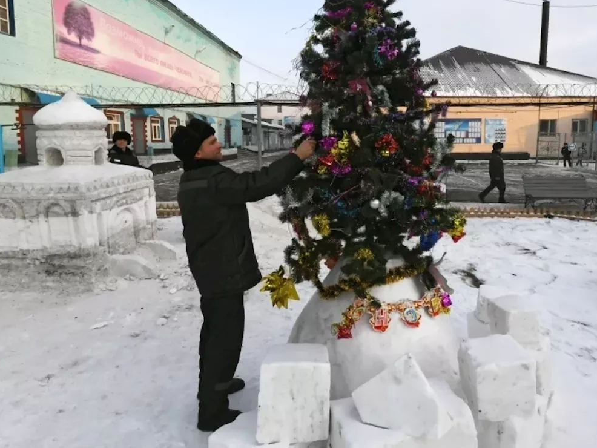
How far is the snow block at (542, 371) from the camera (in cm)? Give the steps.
Edges: (543, 335), (546, 399)
True span ≈ 38.5 cm
Span in the image = √((546 - 543)² + (399 - 335)²) = 64 px
Focal length ≈ 450 px
Depth = focal length · true span / span in the image = 450 · 38.5 / 64 = 270.7 cm
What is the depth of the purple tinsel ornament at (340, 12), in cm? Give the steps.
Edges: (326, 15), (351, 9)
True span ≈ 14.5 cm
Span in the image = √((351 - 326)² + (15 - 9)²) = 26 px
Depth = focal length · true span / span in the image = 450 · 14.5 / 26 = 251.0 cm
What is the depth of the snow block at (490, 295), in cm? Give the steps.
Edges: (502, 287), (476, 319)
True span ≈ 28.8 cm
Span in the image = √((502 - 476)² + (319 - 287)²) = 41 px
Depth = focal length · true span / span in the image = 450 · 28.8 / 41 = 316.1 cm
